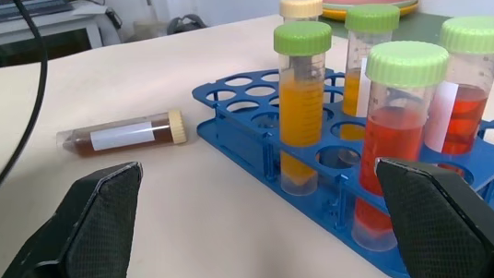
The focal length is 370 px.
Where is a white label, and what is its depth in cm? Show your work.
Position in the image: (134, 134)
Endpoints: (91, 142), (152, 131)
Size in pixels = √((152 - 91)² + (142 - 131)²) = 62 px
True size ≈ 5.4 cm
Depth = focal length · true size / size in pixels = 370 · 5.4 / 62 = 32.2 cm
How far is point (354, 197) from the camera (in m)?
0.217
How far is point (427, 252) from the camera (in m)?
0.077
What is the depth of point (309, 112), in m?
0.227
